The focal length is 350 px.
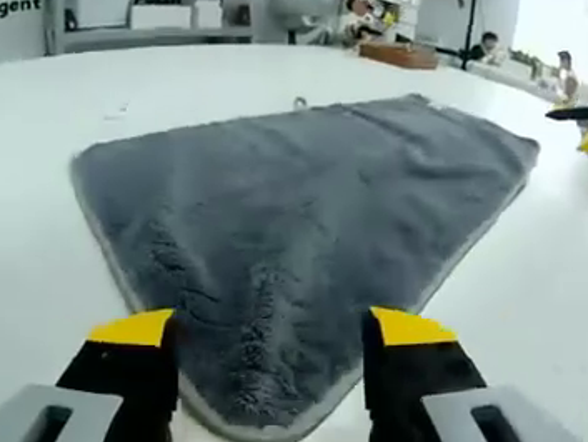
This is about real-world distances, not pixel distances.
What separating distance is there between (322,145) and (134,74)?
463 mm

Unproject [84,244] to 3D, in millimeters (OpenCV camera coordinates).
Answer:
(-139, 21, 207)

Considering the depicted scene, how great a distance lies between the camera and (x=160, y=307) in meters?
0.173

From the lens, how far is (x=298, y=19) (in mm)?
1569

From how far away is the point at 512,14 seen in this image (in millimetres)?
4213

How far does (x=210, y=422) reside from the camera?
0.132 meters

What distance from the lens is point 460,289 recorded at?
0.753 ft

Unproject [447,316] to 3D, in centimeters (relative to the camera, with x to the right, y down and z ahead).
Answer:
(9.8, 6.4, 20.7)

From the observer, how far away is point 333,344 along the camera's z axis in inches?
6.96

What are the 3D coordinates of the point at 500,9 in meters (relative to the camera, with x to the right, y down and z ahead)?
(3.514, -3.241, 4.300)

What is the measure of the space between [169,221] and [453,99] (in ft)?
2.845

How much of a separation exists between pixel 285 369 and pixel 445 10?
6.303 meters

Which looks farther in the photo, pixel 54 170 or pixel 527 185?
pixel 527 185

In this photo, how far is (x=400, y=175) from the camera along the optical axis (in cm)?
35.1

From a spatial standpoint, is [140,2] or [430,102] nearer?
[430,102]

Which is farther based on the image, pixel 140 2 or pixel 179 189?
pixel 140 2

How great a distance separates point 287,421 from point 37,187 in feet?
0.867

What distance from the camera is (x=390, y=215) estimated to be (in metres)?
0.285

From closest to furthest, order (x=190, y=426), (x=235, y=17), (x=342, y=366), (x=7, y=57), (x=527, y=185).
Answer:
(x=190, y=426) → (x=342, y=366) → (x=527, y=185) → (x=7, y=57) → (x=235, y=17)

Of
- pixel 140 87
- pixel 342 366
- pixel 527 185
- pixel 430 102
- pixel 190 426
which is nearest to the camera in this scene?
pixel 190 426

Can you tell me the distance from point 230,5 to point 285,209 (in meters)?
3.093

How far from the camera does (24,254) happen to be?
183 millimetres

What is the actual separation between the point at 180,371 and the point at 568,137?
105.9 centimetres
